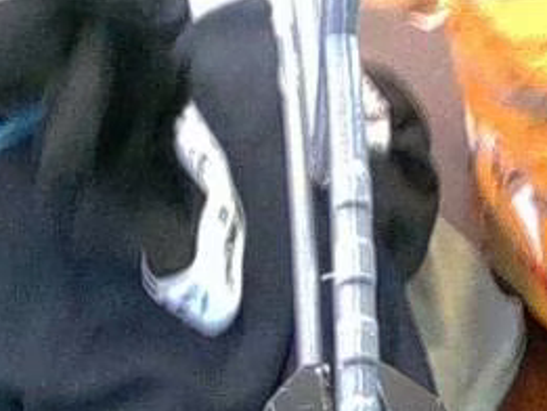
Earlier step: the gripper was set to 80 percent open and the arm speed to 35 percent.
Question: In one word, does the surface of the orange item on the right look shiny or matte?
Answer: Shiny

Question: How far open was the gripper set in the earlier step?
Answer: The gripper was set to 80 percent open.

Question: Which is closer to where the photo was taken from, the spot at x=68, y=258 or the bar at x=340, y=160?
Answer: the bar at x=340, y=160

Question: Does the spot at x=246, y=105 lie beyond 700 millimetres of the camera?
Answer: no

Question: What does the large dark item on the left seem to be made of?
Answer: Fabric or cloth

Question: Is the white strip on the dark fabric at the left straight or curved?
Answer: It is curved

